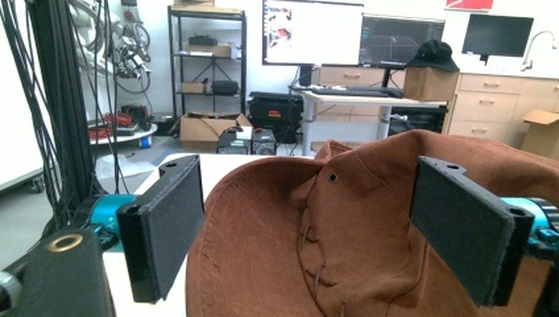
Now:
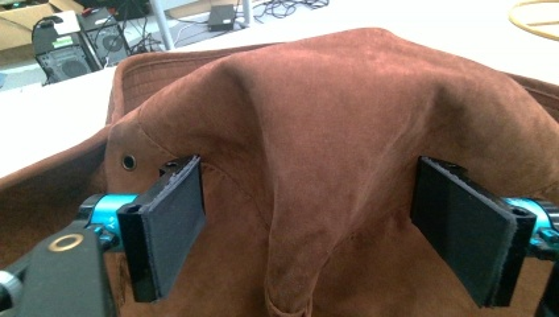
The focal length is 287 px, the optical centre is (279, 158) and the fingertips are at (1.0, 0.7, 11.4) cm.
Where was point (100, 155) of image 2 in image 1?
[317, 172]
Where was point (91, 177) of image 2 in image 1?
[299, 186]
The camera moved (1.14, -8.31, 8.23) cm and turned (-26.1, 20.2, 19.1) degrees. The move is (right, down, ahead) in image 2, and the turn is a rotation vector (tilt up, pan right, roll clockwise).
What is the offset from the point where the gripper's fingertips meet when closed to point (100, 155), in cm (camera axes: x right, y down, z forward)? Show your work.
In image 1: (317, 172)
Lens distortion: small
Without the rotation = (317, 172) rotated by (26.1, -20.2, -19.1) degrees = (192, 38)
Shift in y = 38 - 155 = -117 px
Pixels from centre = 38 - 158 = -120 px
Depth = (focal length * move down - pixels from centre * move ahead) / shift = (287 * (-8.31) - (-120) * 8.23) / (-117) = (-2384.97 - (-987.6)) / (-117) = -1397.37 / (-117) = 11.9 cm
Right of the camera = (x - centre x) * depth / focal length = (100 - 279) * 11.9 / 287 = -7.4 cm
Down from the camera = (y - centre y) * depth / focal length = (155 - 158) * 11.9 / 287 = -0.1 cm
From the fingertips = (right, down, depth) - fingertips = (-7.4, -0.1, 11.9) - (1.0, 0.7, 11.4) = (-8.4, -0.8, 0.5) cm
Is that point where the fingertips would close? no
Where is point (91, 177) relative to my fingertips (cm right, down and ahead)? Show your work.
In image 1: (299, 186)
Lens distortion: small
Without the rotation = (299, 186) rotated by (26.1, -20.2, -19.1) degrees = (179, 60)
Shift in y = 60 - 177 = -117 px
Pixels from centre = 60 - 158 = -98 px
Depth = (focal length * move down - pixels from centre * move ahead) / shift = (287 * (-8.31) - (-98) * 8.23) / (-117) = (-2384.97 - (-806.54)) / (-117) = -1578.43 / (-117) = 13.5 cm
Right of the camera = (x - centre x) * depth / focal length = (91 - 279) * 13.5 / 287 = -8.8 cm
Down from the camera = (y - centre y) * depth / focal length = (177 - 158) * 13.5 / 287 = 0.9 cm
From the fingertips = (right, down, depth) - fingertips = (-8.8, 0.9, 13.5) - (1.0, 0.7, 11.4) = (-9.8, 0.2, 2.1) cm
Is that point where the fingertips would close? no
